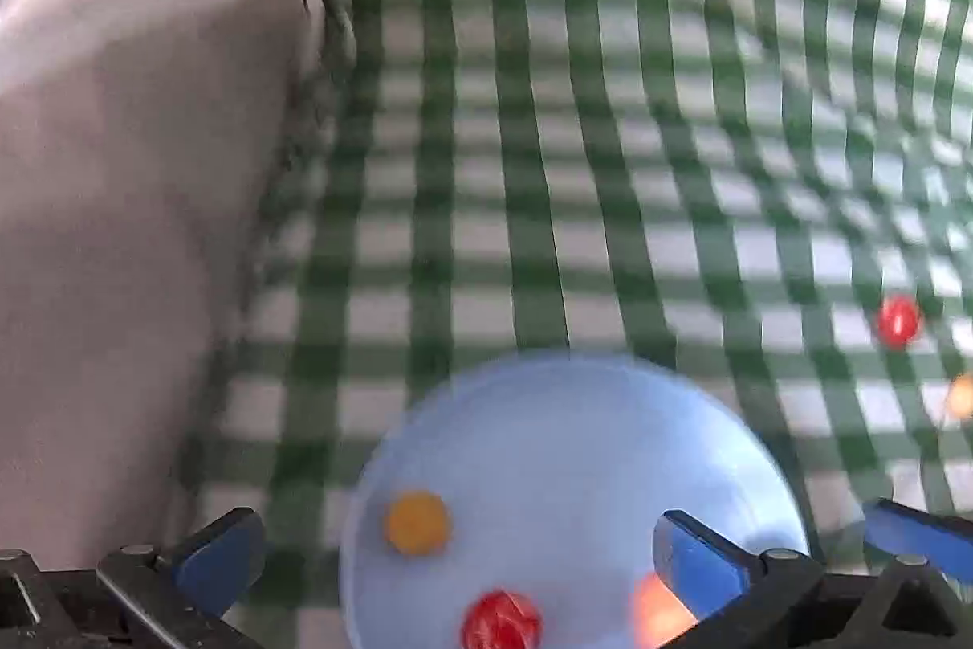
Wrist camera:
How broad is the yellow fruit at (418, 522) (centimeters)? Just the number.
2.8
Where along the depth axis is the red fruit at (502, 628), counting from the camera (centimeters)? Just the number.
20.3
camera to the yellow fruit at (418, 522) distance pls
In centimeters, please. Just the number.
23.1
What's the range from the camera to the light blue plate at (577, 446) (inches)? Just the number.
10.5
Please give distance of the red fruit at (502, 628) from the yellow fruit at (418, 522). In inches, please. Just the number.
2.1
